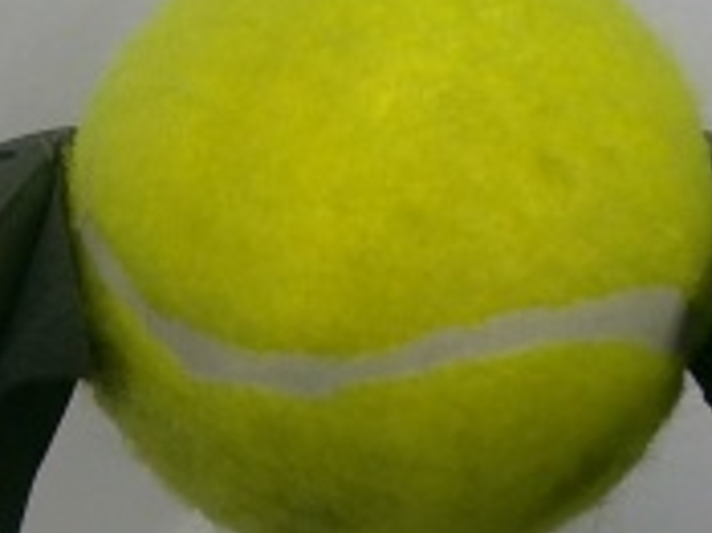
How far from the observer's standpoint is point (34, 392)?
86 mm

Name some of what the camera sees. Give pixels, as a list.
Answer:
- tennis ball (400,233)

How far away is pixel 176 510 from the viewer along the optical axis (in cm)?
18.8

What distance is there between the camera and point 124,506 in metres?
0.186

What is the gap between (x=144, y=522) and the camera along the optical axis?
7.38 inches

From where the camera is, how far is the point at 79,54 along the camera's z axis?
17.1cm

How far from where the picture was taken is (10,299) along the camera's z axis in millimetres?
87

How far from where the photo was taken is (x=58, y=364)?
86 millimetres
